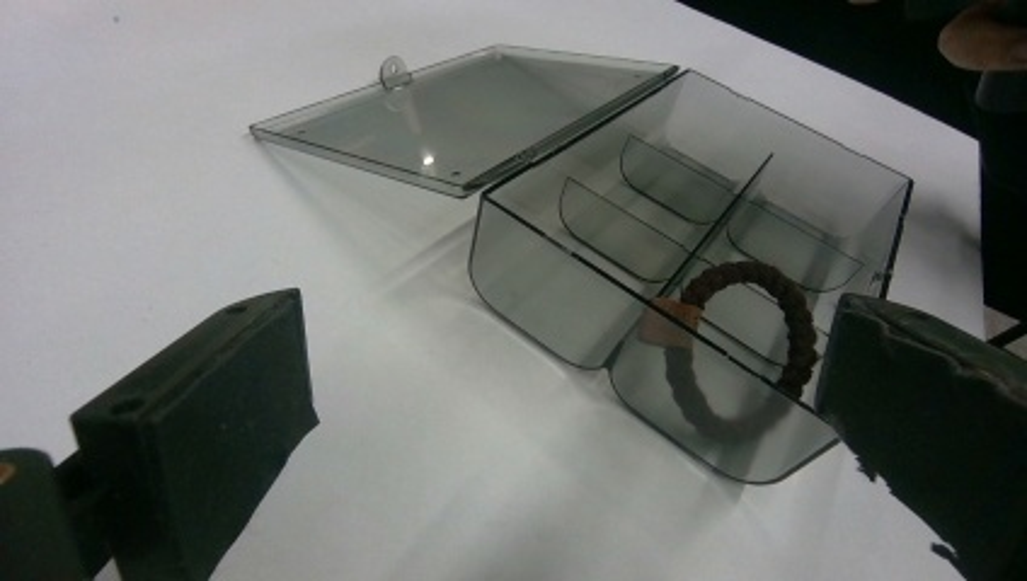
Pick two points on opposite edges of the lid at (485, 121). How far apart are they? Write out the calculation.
Physical size ≈ 15.5 cm
Endpoints: (273, 142), (623, 108)
Size in the image = √((623 - 273)² + (142 - 108)²) = 352 px
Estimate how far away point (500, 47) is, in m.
0.353
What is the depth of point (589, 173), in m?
0.241
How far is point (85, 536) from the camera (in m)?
0.054
